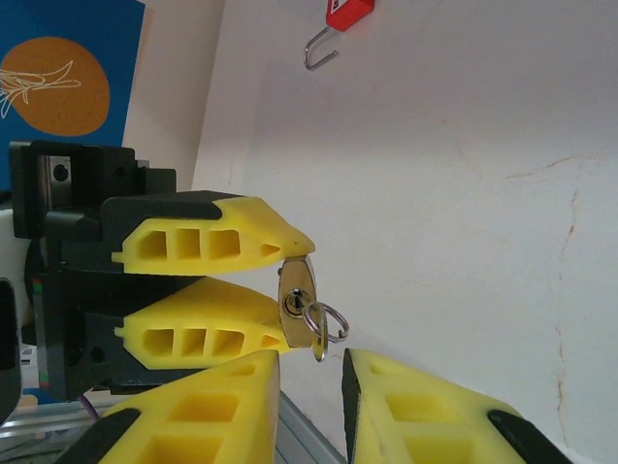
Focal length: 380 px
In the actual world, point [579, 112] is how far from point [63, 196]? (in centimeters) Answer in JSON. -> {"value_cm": 22.9}
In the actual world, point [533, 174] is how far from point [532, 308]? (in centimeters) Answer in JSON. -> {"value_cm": 6.8}
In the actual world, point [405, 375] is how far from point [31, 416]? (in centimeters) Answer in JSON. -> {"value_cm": 72.3}
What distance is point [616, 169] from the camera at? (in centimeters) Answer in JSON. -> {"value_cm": 16.7}
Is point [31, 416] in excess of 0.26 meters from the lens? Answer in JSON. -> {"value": true}
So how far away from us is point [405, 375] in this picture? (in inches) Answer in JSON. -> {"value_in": 3.0}
